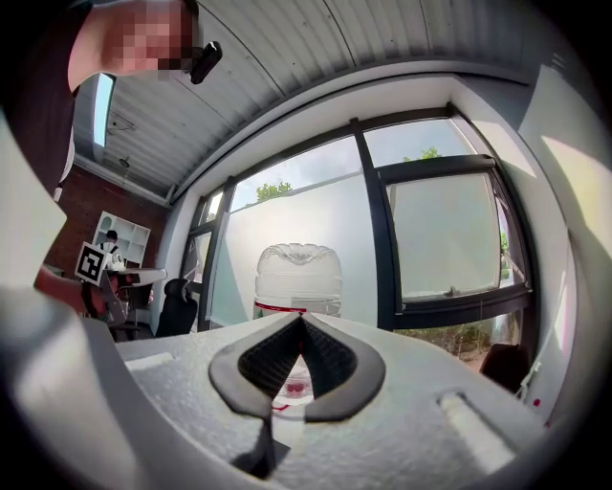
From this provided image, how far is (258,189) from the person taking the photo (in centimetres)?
148.5

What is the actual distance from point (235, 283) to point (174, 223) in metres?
1.69

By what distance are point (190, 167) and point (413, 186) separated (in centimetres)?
286.0

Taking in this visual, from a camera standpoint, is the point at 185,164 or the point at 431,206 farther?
the point at 185,164

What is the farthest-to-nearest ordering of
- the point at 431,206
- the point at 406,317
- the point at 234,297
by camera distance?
the point at 234,297, the point at 431,206, the point at 406,317

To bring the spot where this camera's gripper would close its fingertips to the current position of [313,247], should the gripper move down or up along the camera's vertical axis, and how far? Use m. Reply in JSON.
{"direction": "up", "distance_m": 0.037}

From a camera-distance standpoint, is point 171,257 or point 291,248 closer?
point 291,248

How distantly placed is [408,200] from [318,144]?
0.96 metres

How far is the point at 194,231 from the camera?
191.7cm

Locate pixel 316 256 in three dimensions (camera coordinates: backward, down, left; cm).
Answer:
(-33.0, 3.7, -3.0)

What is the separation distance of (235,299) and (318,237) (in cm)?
92.8

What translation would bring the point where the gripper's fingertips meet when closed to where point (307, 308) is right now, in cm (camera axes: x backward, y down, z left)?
(-18.0, 8.9, -1.4)

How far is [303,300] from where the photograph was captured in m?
0.29

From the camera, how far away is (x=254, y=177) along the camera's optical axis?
5.272ft

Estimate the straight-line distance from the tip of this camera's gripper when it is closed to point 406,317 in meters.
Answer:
0.73

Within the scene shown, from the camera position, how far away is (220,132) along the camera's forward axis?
138.3 cm

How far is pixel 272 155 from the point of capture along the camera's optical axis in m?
1.47

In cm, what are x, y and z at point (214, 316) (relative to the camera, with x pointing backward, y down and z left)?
(-127.6, 79.1, 93.2)

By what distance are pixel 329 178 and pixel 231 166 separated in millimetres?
1300

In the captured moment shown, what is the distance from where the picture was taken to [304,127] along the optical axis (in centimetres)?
114.7

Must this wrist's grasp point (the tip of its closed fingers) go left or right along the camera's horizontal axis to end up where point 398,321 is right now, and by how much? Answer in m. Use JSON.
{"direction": "right", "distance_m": 0.456}

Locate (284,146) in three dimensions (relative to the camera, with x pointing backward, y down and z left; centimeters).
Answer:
(-136.7, -98.8, 20.4)

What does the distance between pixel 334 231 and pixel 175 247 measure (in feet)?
7.45

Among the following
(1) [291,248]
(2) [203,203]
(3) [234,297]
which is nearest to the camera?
(1) [291,248]

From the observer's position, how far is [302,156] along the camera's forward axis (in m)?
1.31

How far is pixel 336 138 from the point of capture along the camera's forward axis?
3.762ft

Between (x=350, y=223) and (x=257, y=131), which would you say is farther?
(x=257, y=131)
